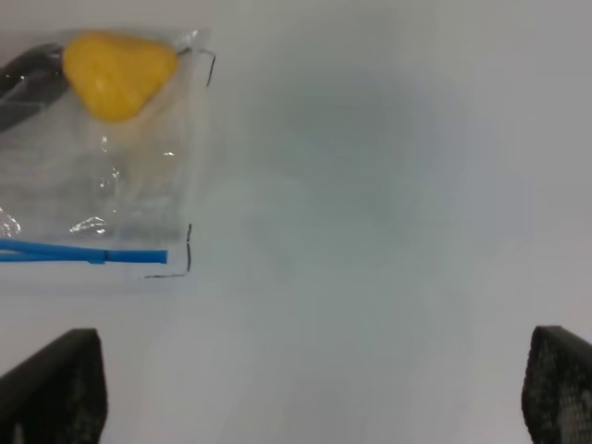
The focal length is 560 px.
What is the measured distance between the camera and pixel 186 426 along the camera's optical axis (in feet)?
1.29

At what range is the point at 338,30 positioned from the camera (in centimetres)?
52.6

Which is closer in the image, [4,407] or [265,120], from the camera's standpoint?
[4,407]

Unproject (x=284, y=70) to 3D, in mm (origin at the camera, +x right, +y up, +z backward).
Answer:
(-12, 138, -511)

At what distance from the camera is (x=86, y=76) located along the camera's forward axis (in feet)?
1.50

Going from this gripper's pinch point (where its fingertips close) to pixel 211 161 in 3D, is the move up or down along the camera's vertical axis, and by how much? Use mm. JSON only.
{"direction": "up", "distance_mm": 82}

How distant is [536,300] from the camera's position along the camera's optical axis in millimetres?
412

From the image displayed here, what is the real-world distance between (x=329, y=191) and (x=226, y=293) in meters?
0.12

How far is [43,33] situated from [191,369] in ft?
1.15

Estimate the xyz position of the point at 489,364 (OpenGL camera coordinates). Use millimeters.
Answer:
(134, -99, -396)

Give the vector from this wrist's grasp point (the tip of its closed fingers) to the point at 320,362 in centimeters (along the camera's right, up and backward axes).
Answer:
(1.4, -7.0, -28.5)

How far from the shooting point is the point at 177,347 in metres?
0.42

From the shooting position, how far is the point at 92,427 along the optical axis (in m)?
0.11

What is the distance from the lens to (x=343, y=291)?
0.42m

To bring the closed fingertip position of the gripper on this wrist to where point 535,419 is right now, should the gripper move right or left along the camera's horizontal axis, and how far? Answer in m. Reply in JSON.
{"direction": "right", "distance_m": 0.045}

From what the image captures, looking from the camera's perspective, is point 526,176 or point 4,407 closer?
point 4,407

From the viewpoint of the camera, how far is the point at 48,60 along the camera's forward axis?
20.21 inches

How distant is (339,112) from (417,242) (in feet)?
0.45

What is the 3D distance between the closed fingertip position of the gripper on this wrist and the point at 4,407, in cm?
5.8

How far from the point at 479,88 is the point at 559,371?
1.396 feet

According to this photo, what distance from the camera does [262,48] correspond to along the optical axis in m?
0.52

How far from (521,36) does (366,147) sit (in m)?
0.18

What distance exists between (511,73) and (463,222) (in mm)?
151

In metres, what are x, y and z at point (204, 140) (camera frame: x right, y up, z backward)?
(-0.080, 0.071, -0.486)
